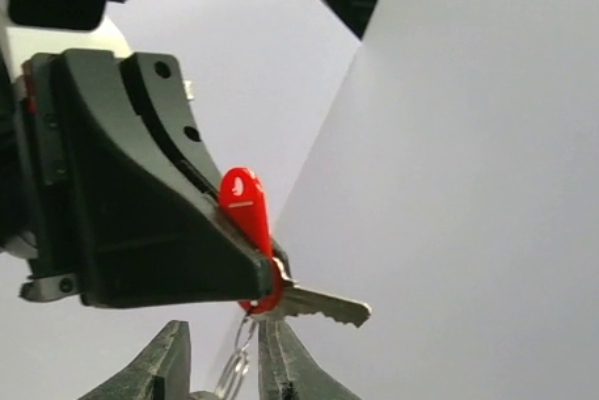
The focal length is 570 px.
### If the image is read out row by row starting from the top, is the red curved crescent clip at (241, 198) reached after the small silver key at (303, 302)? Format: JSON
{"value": "no"}

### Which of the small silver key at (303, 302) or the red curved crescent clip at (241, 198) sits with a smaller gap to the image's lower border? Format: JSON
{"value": "the small silver key"}

